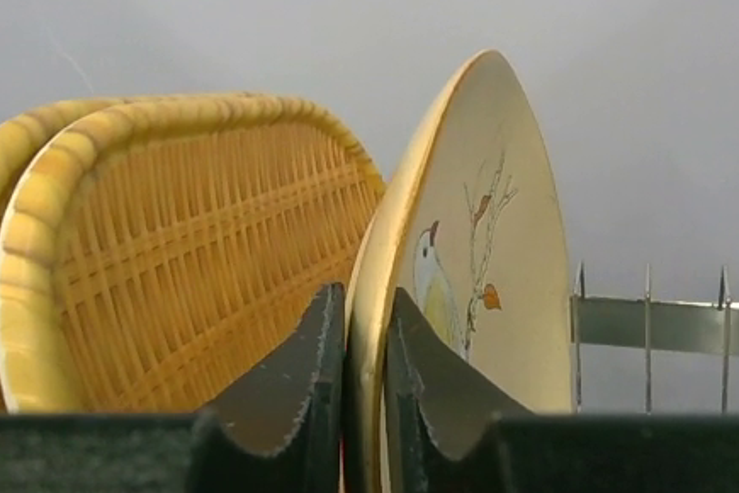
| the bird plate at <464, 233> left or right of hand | right |
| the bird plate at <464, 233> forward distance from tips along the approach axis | 4.0 centimeters |
